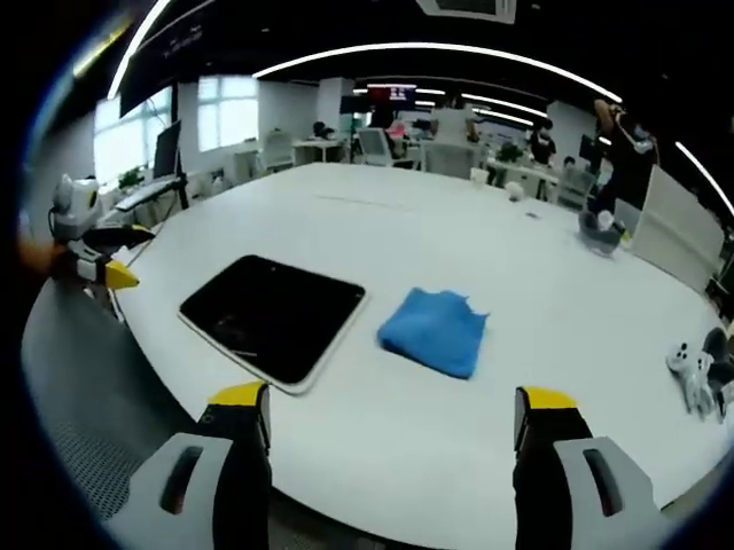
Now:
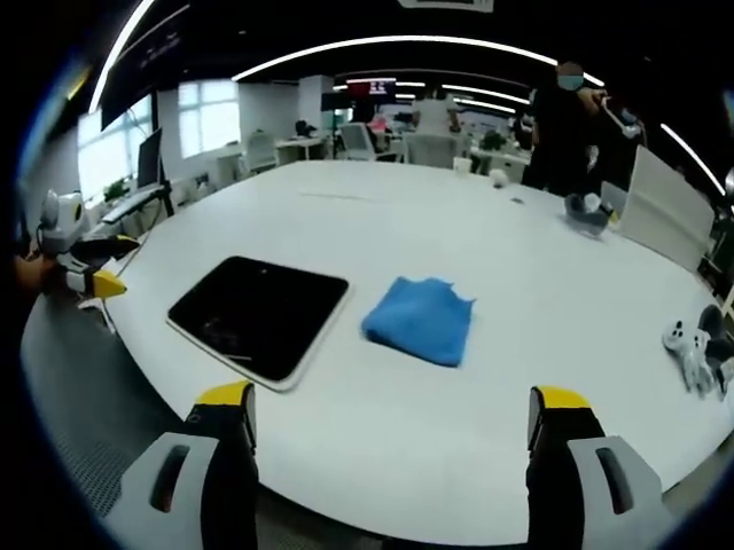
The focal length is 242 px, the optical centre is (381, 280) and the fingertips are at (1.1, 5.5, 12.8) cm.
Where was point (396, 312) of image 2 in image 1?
[411, 323]
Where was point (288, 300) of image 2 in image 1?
[303, 303]
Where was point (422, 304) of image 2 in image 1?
[436, 316]
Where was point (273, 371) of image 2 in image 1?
[287, 374]
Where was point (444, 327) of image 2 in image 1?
[457, 340]
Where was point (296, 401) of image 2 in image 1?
[309, 405]
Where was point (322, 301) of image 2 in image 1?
[337, 307]
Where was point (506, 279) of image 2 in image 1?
[518, 294]
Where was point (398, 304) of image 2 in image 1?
[413, 315]
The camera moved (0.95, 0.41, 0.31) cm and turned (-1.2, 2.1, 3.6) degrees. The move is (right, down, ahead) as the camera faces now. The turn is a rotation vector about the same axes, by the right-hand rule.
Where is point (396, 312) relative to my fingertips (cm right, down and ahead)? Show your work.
Match in image 1: (411, 323)
Lens distortion: small
Without the rotation = (411, 323) rotated by (1.2, -2.1, -3.6) degrees = (404, 316)
Disparity in x = 404 - 396 = 8 px, too small to triangulate
Depth by eye ≈ 23.8 cm
Right of the camera = (x - centre x) × depth / focal length = (396 - 381) × 23.8 / 242 = 1.5 cm
Down from the camera = (y - centre y) × depth / focal length = (312 - 280) × 23.8 / 242 = 3.1 cm
From the fingertips = (right, down, depth) - fingertips = (1.5, 3.1, 23.8) - (1.1, 5.5, 12.8) = (0.4, -2.4, 11.0) cm
Between the fingers? no
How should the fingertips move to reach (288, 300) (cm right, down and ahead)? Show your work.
Match in image 1: (303, 303)
Lens distortion: small
Without the rotation = (303, 303) rotated by (1.2, -2.1, -3.6) degrees = (295, 303)
Disparity in x = 295 - 288 = 7 px, too small to triangulate
Depth by eye ≈ 26.6 cm
Right of the camera ≈ -10.8 cm
Down from the camera ≈ 2.4 cm
From the fingertips = (right, down, depth) - fingertips = (-10.8, 2.4, 26.6) - (1.1, 5.5, 12.8) = (-11.9, -3.1, 13.8) cm
Between the fingers? no
